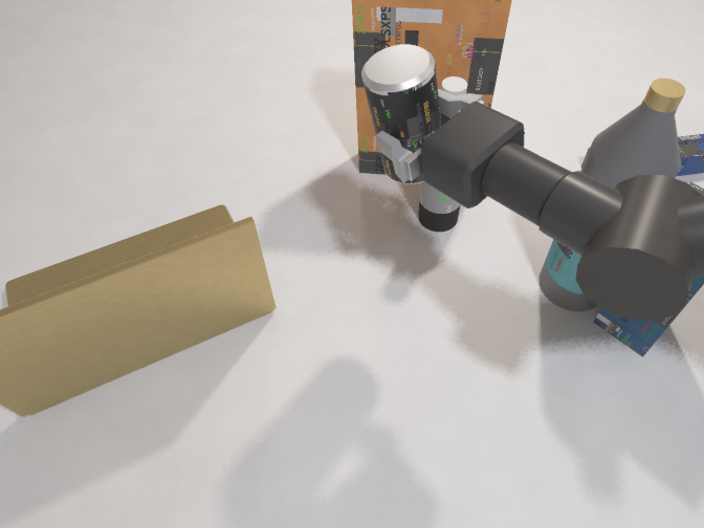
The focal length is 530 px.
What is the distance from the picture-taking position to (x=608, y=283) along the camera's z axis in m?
0.369

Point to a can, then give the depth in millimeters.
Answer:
(402, 97), 462 millimeters

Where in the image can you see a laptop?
(108, 312)

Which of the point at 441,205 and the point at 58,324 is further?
the point at 441,205

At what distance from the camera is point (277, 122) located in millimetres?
958

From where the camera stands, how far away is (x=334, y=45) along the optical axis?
3.618 ft

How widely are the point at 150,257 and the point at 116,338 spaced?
0.439ft

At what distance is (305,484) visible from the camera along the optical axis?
0.581 metres

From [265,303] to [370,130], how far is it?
306 mm

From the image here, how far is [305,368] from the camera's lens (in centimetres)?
66.4

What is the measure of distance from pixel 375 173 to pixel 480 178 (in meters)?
0.433

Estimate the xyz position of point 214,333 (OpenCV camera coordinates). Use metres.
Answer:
(-0.174, 0.088, 0.688)

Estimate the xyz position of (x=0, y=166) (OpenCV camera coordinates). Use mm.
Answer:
(-583, -163, 915)

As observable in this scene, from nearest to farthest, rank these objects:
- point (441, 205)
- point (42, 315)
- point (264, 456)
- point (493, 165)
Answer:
point (493, 165) < point (42, 315) < point (264, 456) < point (441, 205)

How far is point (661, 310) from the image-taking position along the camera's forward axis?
36.0cm

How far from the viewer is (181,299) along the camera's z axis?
59.5 cm

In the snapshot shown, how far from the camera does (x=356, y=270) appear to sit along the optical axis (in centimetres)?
75.1

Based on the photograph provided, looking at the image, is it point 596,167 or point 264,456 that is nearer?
point 596,167

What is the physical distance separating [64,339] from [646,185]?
1.809 ft
